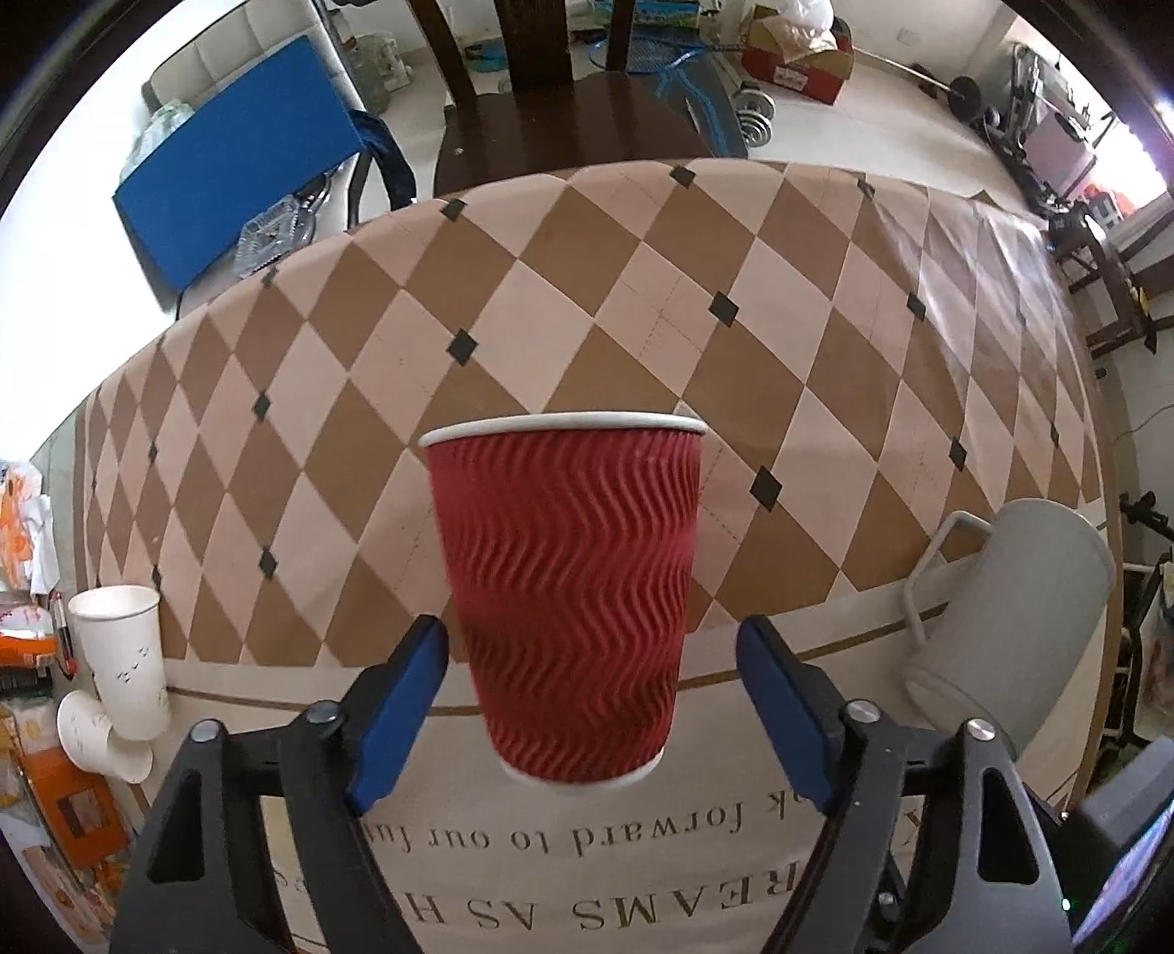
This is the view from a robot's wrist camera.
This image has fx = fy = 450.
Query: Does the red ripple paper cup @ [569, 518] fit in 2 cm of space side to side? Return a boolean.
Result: False
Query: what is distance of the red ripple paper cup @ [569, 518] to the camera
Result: Maybe 9.7 cm.
